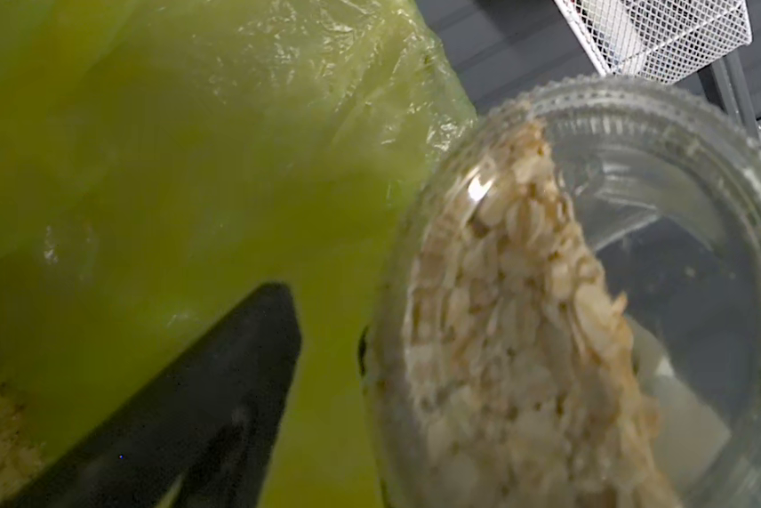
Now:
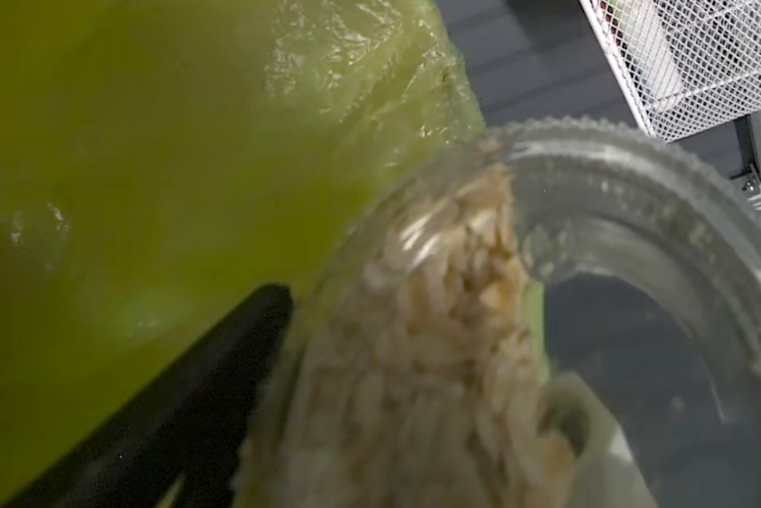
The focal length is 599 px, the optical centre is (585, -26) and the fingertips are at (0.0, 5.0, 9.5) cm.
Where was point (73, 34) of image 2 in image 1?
[97, 47]
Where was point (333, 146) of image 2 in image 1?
[333, 131]
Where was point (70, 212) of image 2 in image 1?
[98, 223]
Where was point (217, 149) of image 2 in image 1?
[230, 143]
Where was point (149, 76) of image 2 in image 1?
[165, 81]
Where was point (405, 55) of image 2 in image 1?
[389, 42]
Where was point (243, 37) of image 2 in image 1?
[244, 36]
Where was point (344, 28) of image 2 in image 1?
[332, 21]
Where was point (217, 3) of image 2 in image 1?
[219, 8]
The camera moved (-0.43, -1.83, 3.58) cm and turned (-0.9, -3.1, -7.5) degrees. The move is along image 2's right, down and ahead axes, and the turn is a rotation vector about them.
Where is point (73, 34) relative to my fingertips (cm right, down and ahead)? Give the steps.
Match in image 1: (97, 47)
Lens distortion: small
Without the rotation = (97, 47) rotated by (0.9, 3.1, 7.5) degrees = (145, -25)
Parallax in x = 145 - 73 = 72 px
Pixels from centre = 145 - 585 = -440 px
Depth = (focal length * move right - pixels from centre * move ahead) / parallax = (599 * (-0.43) - (-440) * 3.58) / 72 = (-257.57 - (-1575.2)) / 72 = 1317.63 / 72 = 18.3 cm
Right of the camera = (x - centre x) * depth / focal length = (73 - 585) * 18.3 / 599 = -15.6 cm
Down from the camera = (y - centre y) * depth / focal length = (34 - (-26)) * 18.3 / 599 = 1.8 cm
Offset = (right, down, depth) - fingertips = (-15.6, 1.8, 18.3) - (0.0, 5.0, 9.5) = (-15.6, -3.2, 8.8) cm
Is that point where the fingertips would close? no
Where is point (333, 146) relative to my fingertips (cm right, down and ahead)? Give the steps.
Match in image 1: (333, 131)
Lens distortion: small
Without the rotation = (333, 131) rotated by (0.9, 3.1, 7.5) degrees = (354, 87)
Parallax in y = 87 - 146 = -59 px
Pixels from centre = 87 - (-26) = 113 px
Depth = (focal length * move down - pixels from centre * move ahead) / parallax = (599 * (-1.83) - 113 * 3.58) / (-59) = (-1096.17 - 404.54) / (-59) = -1500.71 / (-59) = 25.4 cm
Right of the camera ~ -10.7 cm
Down from the camera ~ 6.8 cm
Offset = (right, down, depth) - fingertips = (-10.7, 6.8, 25.4) - (0.0, 5.0, 9.5) = (-10.7, 1.8, 15.9) cm
Is that point where the fingertips would close? no
